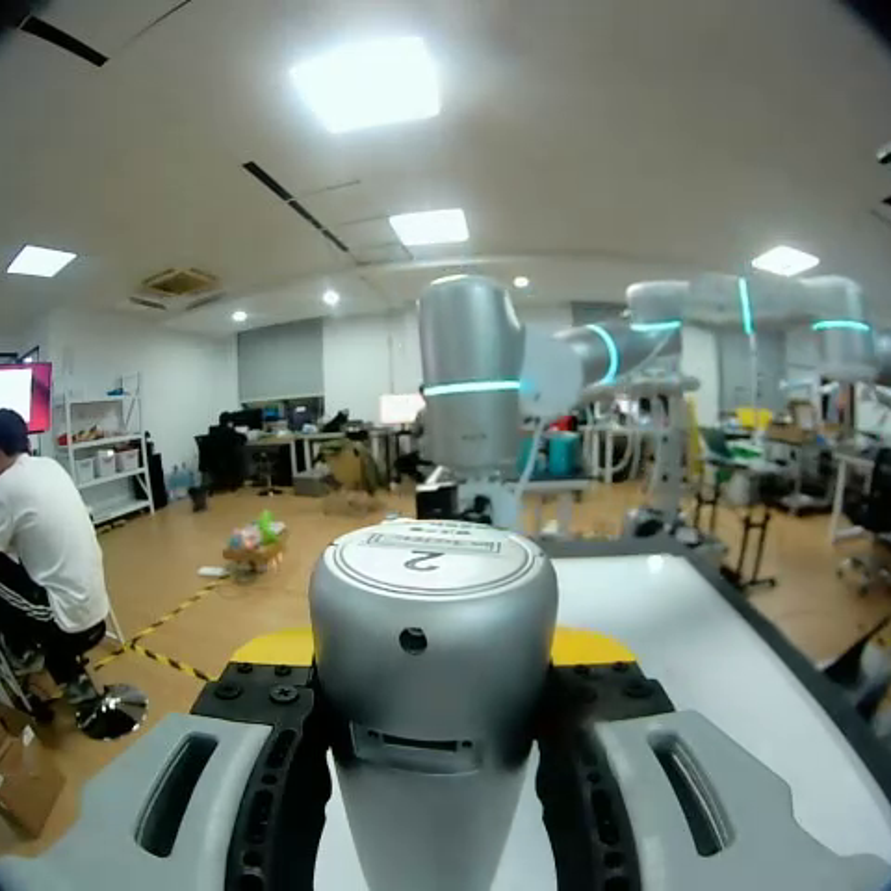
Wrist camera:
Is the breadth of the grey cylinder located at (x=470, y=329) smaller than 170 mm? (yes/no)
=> Yes
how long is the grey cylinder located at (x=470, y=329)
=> 193 mm
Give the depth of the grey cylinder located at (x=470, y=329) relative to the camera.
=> 355 mm
